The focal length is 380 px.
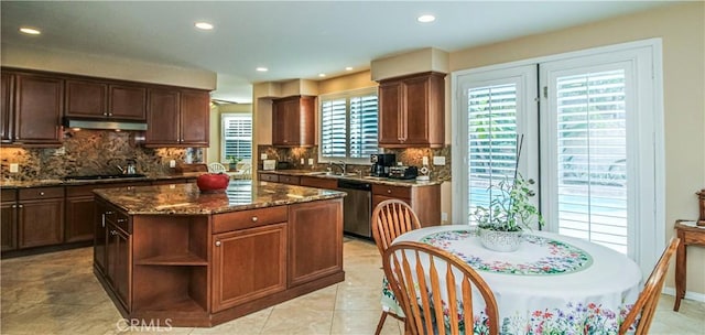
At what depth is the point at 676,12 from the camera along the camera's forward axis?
123 inches

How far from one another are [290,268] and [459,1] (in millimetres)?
2594

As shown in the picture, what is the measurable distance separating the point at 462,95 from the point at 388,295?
10.6 feet

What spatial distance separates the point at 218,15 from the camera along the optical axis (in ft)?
11.4

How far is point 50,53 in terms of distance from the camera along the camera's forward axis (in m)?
4.63

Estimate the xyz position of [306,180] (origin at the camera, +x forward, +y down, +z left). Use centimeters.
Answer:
(593, 20, 72)

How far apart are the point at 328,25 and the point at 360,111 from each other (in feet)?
7.62

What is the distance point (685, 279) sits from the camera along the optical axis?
9.77 feet

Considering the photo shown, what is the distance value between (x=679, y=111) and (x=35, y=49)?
22.0ft

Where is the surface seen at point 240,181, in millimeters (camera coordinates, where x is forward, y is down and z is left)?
(4777, 174, 1414)

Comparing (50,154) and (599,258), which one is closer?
(599,258)

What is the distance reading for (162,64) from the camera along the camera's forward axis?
18.0 feet

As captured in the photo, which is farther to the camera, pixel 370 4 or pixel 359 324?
pixel 370 4

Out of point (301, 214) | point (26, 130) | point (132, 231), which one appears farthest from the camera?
point (26, 130)

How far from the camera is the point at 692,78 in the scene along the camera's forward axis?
3055 millimetres

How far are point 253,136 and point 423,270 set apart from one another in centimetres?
614

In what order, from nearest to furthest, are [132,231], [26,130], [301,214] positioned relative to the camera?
1. [132,231]
2. [301,214]
3. [26,130]

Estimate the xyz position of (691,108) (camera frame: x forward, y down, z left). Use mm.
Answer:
(3062, -478, -2746)

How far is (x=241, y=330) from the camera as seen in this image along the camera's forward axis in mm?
2582

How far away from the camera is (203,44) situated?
174 inches

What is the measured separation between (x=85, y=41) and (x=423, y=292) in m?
4.73

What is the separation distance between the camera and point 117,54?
490 centimetres

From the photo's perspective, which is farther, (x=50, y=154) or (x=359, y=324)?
(x=50, y=154)
